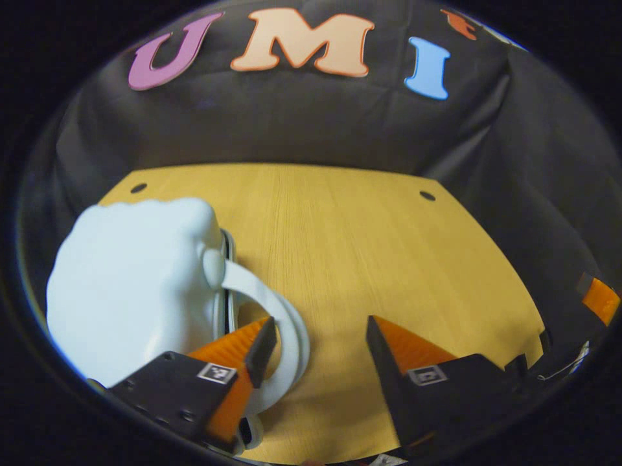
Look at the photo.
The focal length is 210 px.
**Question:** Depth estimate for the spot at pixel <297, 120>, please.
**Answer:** ~47.3 cm

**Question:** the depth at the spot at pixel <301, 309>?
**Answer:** ~23.8 cm

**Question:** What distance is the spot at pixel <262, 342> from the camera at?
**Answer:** ~10.4 cm

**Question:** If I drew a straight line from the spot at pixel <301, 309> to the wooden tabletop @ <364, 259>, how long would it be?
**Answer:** ~13.4 cm

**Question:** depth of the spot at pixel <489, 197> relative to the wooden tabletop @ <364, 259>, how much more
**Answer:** ~24.9 cm

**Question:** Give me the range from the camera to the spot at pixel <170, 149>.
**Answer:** ~46.8 cm

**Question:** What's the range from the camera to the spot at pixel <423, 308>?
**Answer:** ~24.4 cm

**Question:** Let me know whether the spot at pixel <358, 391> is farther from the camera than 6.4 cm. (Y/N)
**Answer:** Y

